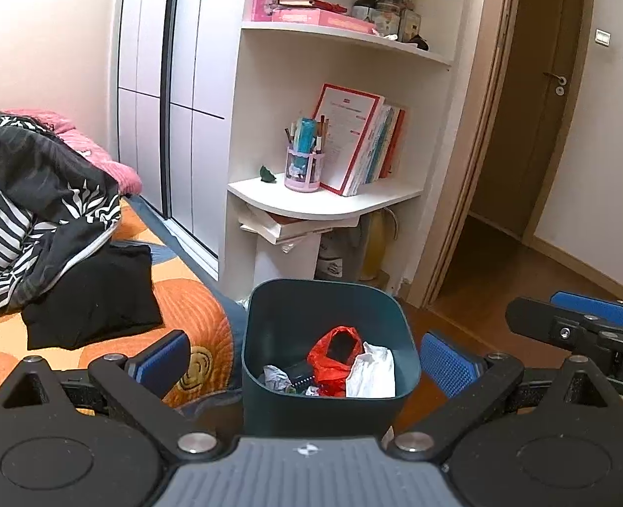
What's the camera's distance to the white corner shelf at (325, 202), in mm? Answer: 919 millimeters
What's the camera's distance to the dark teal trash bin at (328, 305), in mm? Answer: 597 millimeters
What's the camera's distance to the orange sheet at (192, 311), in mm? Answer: 552 millimeters
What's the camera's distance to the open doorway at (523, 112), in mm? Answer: 1767 millimeters
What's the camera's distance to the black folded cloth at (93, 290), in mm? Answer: 482 millimeters
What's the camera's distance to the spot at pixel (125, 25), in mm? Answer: 1241 millimeters
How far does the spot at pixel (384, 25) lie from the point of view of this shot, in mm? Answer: 858 millimeters
